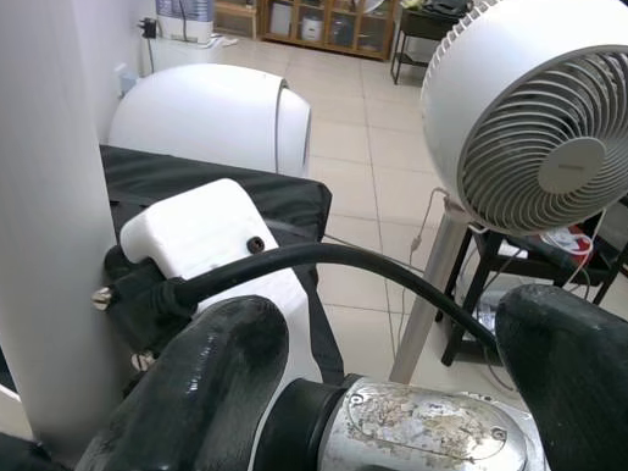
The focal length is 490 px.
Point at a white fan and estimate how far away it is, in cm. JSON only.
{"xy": [550, 105], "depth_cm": 45.8}
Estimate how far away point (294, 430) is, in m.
0.15
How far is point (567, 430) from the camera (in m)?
0.08
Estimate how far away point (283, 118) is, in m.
1.03
